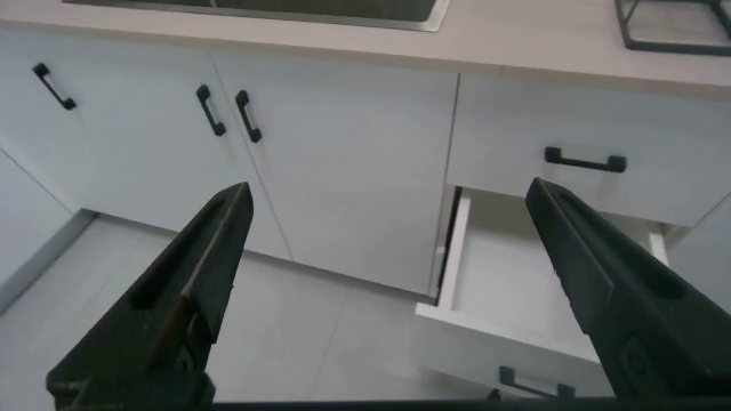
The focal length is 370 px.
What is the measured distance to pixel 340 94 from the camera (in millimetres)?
566

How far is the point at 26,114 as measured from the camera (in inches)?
34.80

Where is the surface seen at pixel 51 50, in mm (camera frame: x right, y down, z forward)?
(-583, -301, 686)

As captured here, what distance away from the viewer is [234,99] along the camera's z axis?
25.23 inches

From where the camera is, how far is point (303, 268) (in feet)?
3.78

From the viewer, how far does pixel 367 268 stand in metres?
0.96

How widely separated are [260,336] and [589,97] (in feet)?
3.11

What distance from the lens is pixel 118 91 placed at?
2.350 ft

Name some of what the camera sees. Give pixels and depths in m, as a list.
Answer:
- cabinets (342,171): 0.706 m

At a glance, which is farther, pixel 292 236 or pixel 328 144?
pixel 292 236

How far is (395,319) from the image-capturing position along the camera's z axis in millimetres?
1045

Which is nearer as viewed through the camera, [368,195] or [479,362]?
[479,362]

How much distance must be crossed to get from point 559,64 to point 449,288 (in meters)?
0.34

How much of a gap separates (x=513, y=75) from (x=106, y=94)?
755 mm

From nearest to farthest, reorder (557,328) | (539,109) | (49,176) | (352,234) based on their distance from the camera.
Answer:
1. (539,109)
2. (557,328)
3. (352,234)
4. (49,176)

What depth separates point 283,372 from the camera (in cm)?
97.6

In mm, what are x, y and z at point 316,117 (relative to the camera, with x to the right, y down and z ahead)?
(-77, -157, 618)

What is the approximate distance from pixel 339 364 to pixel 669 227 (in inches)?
30.72
